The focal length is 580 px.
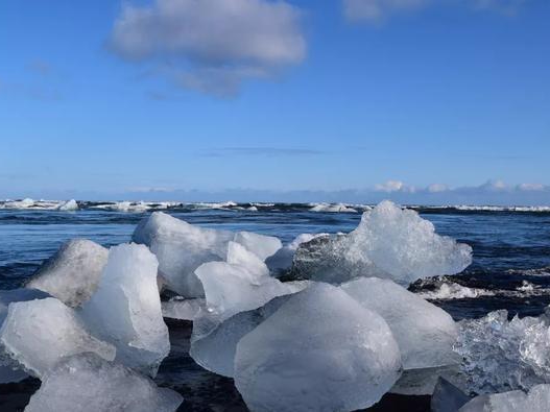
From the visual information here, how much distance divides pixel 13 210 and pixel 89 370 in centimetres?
2853

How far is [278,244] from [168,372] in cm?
279

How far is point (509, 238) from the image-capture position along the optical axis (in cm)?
1189

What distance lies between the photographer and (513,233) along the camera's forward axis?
13.8m

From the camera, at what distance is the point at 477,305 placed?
4.56 metres

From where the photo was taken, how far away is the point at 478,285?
5506 mm

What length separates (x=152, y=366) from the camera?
105 inches

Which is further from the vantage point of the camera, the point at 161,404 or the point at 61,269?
the point at 61,269

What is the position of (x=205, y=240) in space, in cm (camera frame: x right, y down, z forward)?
(-57, 28, 473)

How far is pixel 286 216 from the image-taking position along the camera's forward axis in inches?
949

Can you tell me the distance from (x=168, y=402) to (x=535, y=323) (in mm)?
1521

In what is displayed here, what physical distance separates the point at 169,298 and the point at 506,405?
3004mm

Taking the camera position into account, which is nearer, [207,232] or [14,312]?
[14,312]

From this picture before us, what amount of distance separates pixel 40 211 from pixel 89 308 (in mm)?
25698

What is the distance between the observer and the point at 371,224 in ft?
15.7

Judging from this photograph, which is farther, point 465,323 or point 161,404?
point 465,323

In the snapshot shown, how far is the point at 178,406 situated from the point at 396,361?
852 millimetres

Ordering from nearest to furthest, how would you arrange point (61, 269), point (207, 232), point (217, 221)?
point (61, 269) < point (207, 232) < point (217, 221)

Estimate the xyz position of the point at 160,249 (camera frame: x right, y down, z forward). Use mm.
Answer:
(-893, 341, 4511)

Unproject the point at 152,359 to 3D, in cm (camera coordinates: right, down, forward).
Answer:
(-56, 70, 265)

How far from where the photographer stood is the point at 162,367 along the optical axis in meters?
2.85

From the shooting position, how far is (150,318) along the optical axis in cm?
270

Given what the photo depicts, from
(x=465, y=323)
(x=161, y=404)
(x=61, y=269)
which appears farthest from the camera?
(x=61, y=269)
